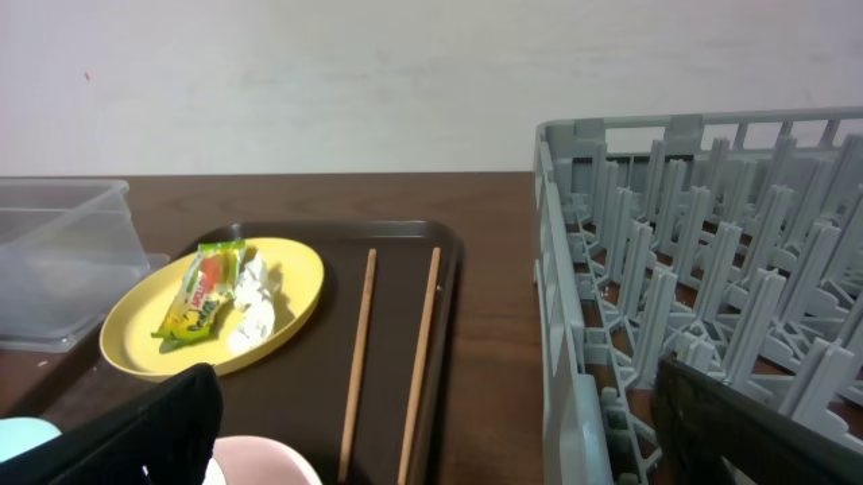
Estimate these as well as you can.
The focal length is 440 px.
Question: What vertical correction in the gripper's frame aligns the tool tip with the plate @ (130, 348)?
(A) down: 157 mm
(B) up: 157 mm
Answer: A

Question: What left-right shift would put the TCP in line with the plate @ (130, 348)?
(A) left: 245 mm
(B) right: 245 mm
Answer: A

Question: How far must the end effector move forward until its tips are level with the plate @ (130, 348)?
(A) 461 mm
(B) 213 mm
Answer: B

